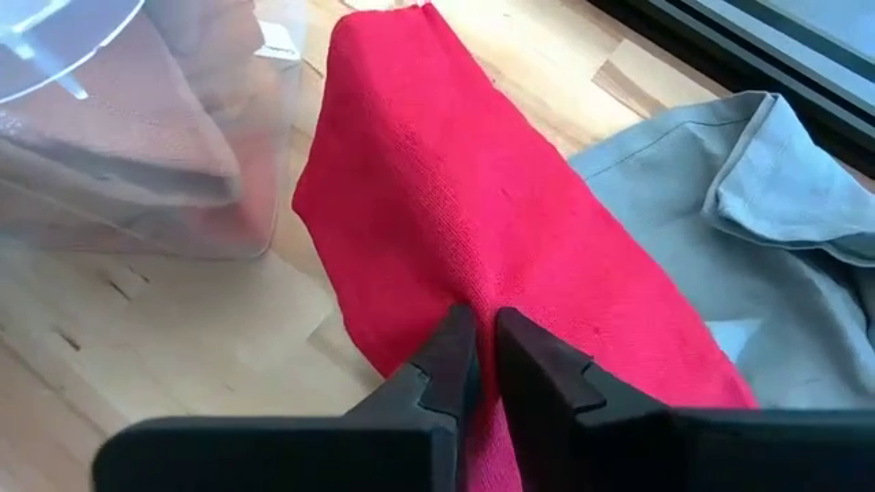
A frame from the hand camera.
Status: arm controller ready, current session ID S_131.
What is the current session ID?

The current session ID is S_131.

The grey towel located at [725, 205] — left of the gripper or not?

No

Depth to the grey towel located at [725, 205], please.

0.208 meters or so.

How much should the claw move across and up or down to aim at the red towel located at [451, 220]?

Move the gripper 0.008 meters to the left and 0.023 meters up.

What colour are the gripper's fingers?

The gripper's fingers are black.

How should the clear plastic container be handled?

Gently, without squeezing its sides hard.

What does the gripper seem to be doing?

It seems to be picking up or moving a piece of cloth.

